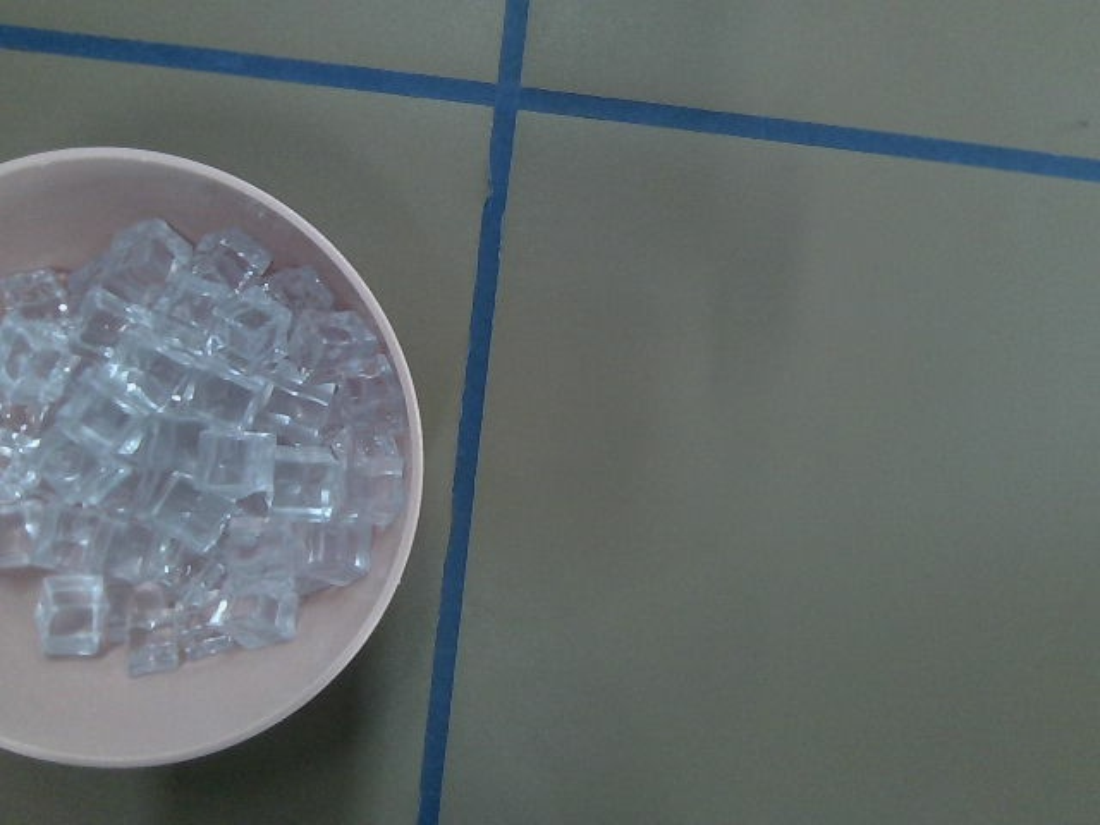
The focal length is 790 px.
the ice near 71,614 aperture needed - 2.7 centimetres
